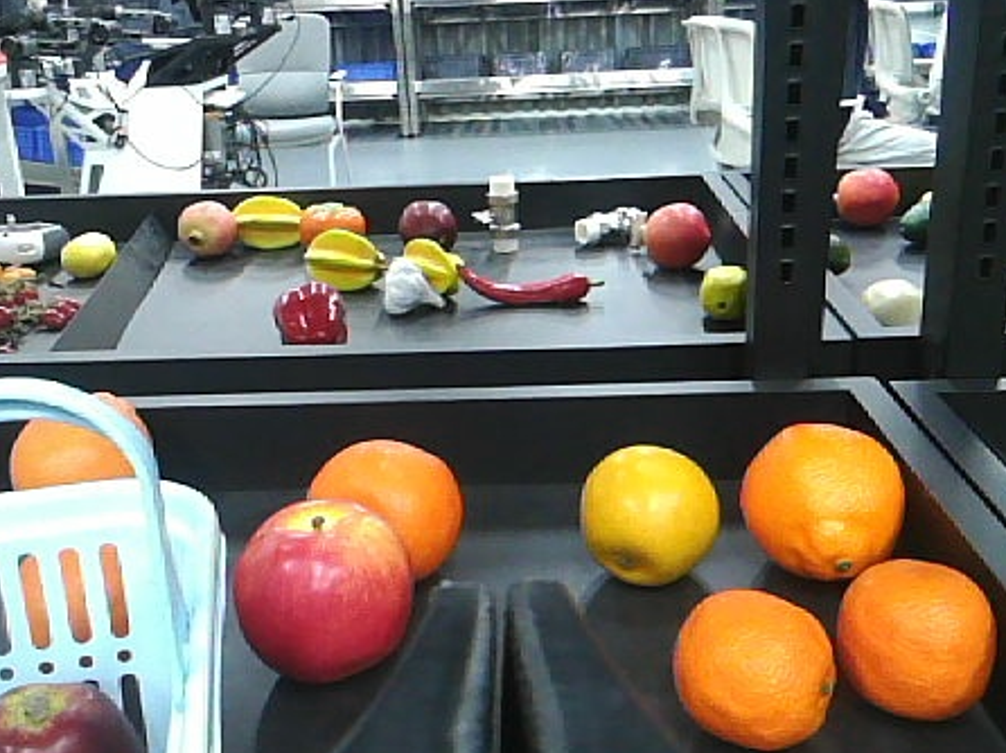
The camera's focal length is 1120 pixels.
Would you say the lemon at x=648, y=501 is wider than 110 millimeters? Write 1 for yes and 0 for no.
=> 0
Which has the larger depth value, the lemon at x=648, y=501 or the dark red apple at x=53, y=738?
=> The lemon is the farther one.
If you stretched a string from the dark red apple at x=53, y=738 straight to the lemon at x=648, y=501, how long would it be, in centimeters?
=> Roughly 34.7 centimeters in a straight line.
